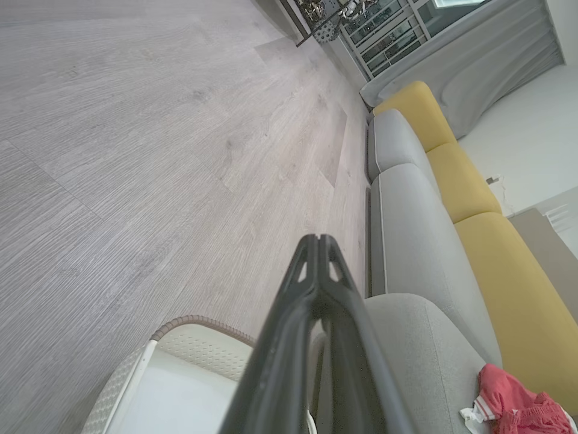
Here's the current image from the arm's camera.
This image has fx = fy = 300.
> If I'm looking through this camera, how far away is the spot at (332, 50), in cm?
301.9 centimeters
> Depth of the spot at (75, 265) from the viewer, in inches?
19.3 inches
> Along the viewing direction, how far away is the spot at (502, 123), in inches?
109.0 inches
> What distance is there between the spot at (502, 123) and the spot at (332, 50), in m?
1.949 meters
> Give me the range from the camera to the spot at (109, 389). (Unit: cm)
36.8 centimeters
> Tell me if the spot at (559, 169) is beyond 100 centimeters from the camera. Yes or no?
yes
